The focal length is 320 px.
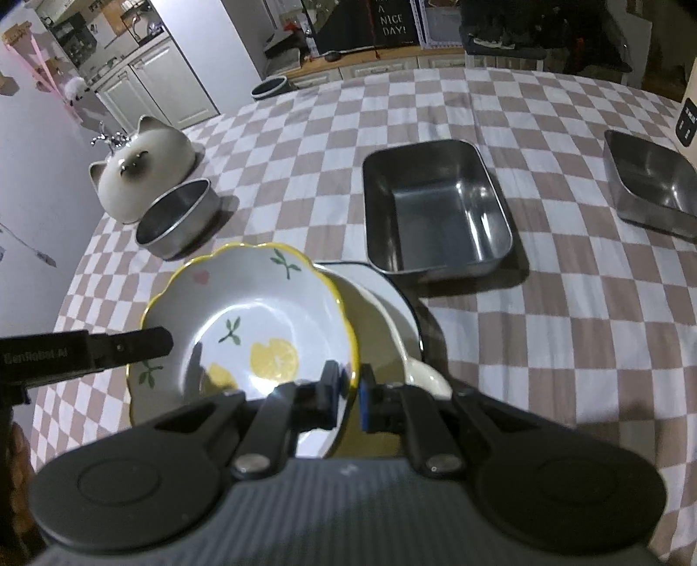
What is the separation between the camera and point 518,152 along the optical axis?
11.82 inches

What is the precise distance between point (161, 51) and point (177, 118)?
65.0 cm

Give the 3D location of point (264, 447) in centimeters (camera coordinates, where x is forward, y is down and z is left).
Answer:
(6.1, 3.2, 1.7)

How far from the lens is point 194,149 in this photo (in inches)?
19.13

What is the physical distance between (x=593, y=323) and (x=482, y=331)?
0.097 meters

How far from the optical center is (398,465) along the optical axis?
5.7 centimetres

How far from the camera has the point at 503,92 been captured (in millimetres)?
354

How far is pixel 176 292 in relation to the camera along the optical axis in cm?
18.3

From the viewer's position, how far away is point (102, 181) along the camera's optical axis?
37.1 centimetres

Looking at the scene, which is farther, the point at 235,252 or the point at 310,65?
the point at 310,65

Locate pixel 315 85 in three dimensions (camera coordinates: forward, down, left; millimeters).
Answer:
(1791, -1374, 211)

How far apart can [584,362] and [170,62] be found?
2598 millimetres

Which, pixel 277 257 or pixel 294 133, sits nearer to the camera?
pixel 277 257

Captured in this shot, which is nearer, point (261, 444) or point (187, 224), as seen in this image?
point (261, 444)

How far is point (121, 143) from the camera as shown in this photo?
36.5cm

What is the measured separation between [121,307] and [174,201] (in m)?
0.156

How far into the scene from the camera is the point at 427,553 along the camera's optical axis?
0.113ft

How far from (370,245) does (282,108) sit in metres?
0.372

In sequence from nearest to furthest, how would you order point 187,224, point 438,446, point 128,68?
point 438,446
point 187,224
point 128,68

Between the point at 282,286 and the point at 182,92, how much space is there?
2533 millimetres

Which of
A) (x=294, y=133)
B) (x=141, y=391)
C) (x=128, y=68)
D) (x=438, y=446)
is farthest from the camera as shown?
(x=128, y=68)

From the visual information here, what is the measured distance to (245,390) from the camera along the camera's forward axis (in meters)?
0.179

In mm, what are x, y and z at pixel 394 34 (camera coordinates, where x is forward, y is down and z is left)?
(1452, -1551, -273)
